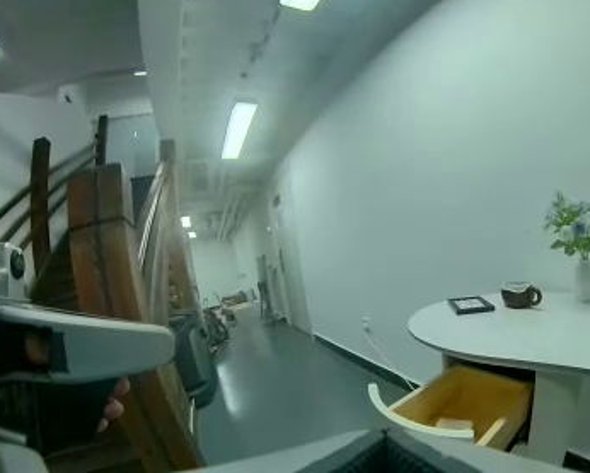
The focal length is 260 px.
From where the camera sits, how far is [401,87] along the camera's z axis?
1.29 metres

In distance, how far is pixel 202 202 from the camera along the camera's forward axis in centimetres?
485.4

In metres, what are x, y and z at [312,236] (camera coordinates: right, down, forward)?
(0.168, -0.003, 2.556)

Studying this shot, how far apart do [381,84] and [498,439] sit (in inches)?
69.39

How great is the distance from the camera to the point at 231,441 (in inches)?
49.59

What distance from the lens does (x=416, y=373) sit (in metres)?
1.25

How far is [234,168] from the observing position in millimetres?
3770

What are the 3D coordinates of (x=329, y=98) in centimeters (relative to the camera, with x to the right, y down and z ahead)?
(22.2, -111.8, 206.3)

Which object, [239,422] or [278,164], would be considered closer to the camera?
[239,422]

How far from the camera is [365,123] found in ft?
5.31

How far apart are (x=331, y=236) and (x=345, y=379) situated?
117.4 centimetres

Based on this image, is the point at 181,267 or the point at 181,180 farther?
the point at 181,180

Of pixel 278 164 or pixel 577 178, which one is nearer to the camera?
pixel 577 178

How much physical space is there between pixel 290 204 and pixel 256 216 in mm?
1852

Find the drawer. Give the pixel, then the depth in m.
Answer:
(468, 402), 0.459 m

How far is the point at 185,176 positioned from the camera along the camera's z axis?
3800 mm

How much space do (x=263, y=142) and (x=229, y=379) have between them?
8.930ft

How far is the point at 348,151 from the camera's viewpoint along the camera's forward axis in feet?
6.01
